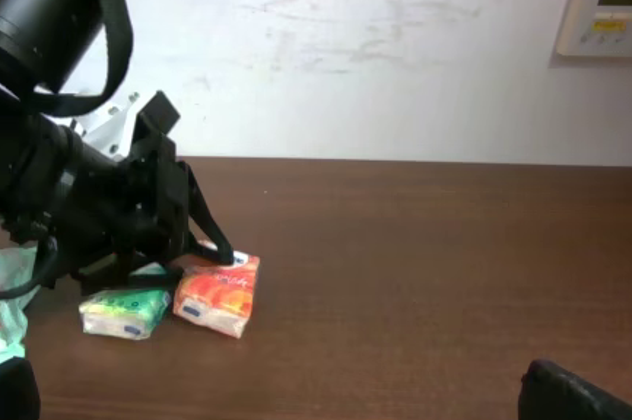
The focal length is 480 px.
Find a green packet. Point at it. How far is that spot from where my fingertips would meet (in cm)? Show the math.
Where the fingertips would meet: at (270, 386), depth ~ 9.5 cm
Green packet: at (121, 314), depth ~ 32.4 cm
Forward = object depth - fingertip depth = 32.4 - 9.5 = 22.9 cm
Right of the fingertips ~ -10.2 cm
Down from the fingertips ~ 3.5 cm
Total distance = sqrt(forward**2 + right**2 + down**2) = sqrt(22.9**2 + (-10.2)**2 + 3.5**2) = 25.3 cm
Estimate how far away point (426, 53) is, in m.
0.568
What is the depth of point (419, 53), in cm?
56.9
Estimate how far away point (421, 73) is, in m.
0.581
